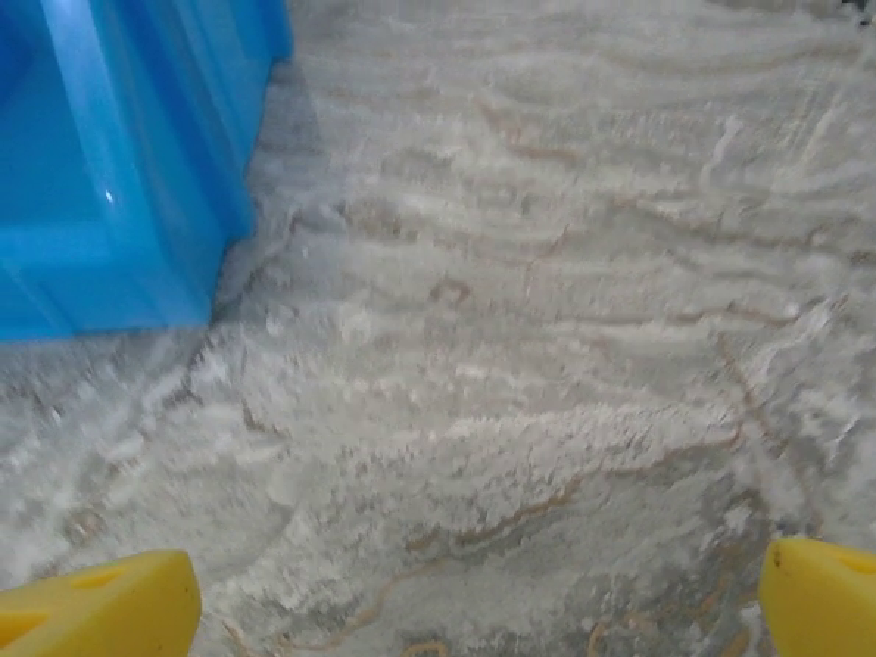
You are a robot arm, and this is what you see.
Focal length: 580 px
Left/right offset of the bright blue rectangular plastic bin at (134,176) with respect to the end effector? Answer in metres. Roughly 0.086m to the left for the bright blue rectangular plastic bin at (134,176).
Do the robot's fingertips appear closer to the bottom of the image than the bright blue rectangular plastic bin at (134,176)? Yes.
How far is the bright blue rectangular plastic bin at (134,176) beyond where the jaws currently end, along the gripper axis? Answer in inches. 3.1in or so.
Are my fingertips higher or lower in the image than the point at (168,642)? In the image, the fingertips appear higher than the point at (168,642).
